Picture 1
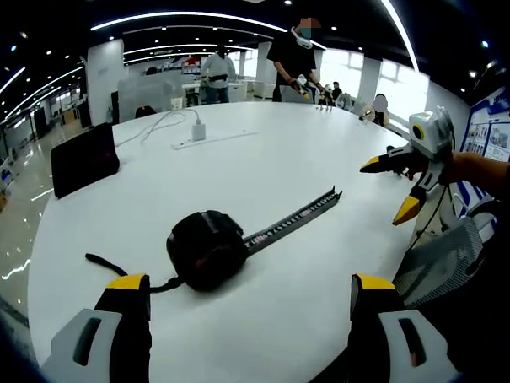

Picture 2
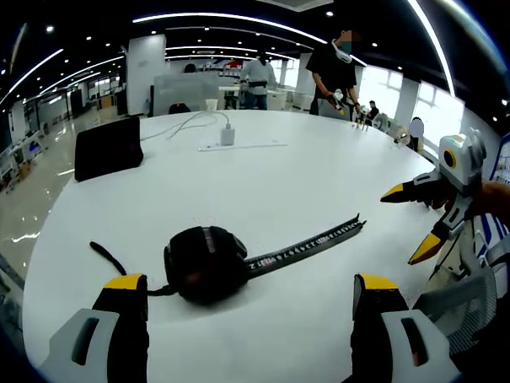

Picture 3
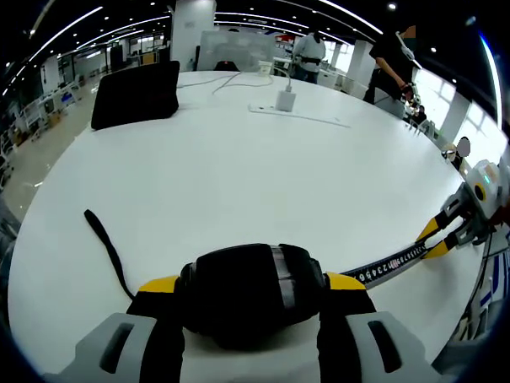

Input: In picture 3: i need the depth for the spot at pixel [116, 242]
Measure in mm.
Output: 148 millimeters
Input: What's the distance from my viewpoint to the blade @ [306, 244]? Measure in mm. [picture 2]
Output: 256 millimeters
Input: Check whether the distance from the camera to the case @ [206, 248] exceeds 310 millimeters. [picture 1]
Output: no
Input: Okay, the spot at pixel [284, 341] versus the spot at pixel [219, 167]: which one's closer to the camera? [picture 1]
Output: the spot at pixel [284, 341]
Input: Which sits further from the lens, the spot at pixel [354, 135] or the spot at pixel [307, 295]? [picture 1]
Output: the spot at pixel [354, 135]
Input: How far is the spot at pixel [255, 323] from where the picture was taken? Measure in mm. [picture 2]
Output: 167 millimeters
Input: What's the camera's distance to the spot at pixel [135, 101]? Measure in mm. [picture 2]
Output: 3383 millimeters
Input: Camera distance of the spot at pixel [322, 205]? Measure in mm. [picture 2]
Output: 356 millimeters
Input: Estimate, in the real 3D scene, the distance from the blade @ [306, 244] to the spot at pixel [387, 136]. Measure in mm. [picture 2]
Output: 1909 millimeters
